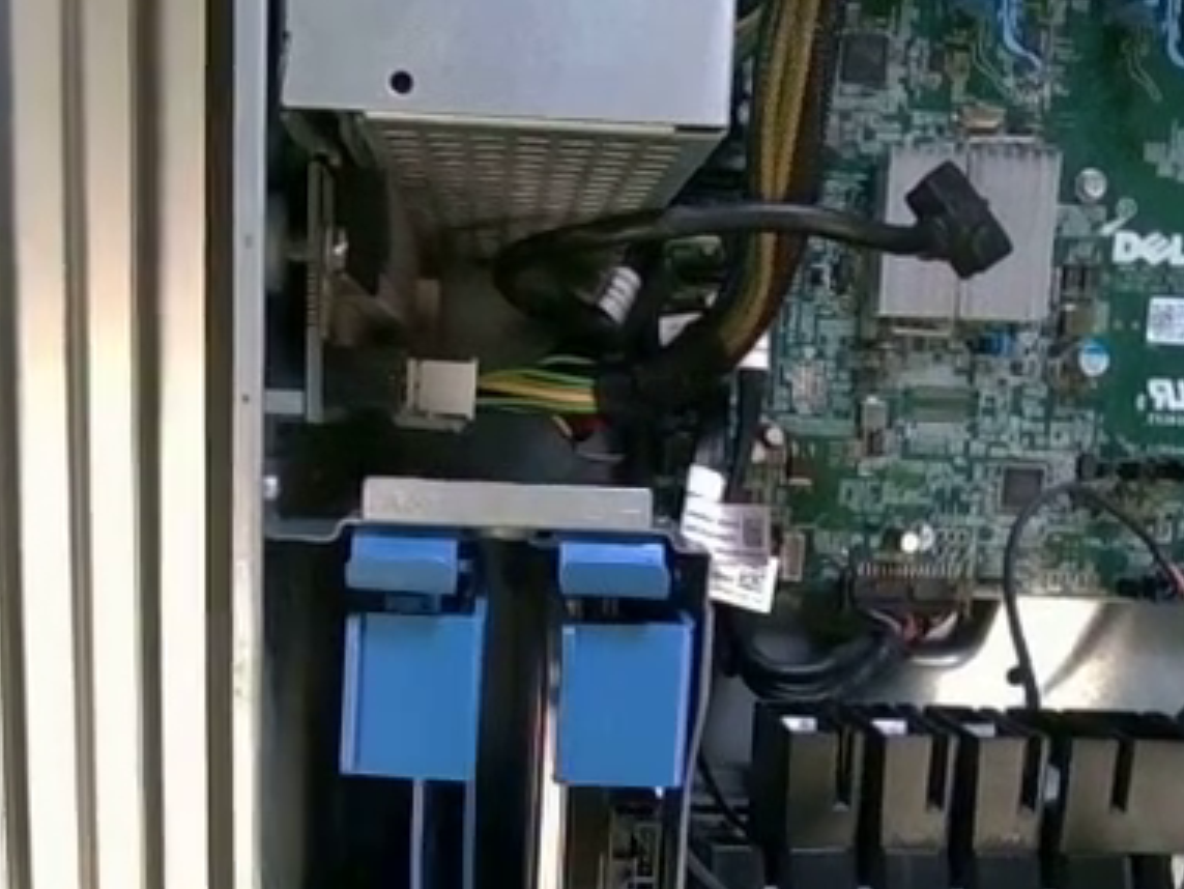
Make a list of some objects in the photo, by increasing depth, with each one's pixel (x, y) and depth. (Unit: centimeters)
1. black cable connector: [961, 228], 25.2 cm
2. silver heatsink: [1020, 181], 30.5 cm

